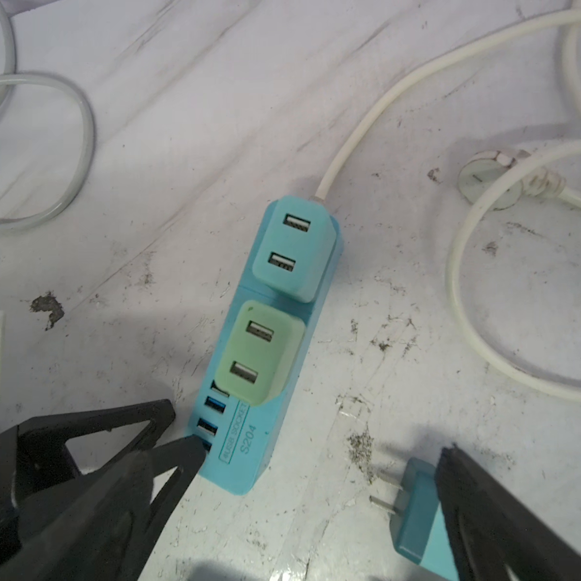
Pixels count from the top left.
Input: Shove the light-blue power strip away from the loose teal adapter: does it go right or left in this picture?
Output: left
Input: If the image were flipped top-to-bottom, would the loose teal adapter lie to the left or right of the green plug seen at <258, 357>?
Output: right
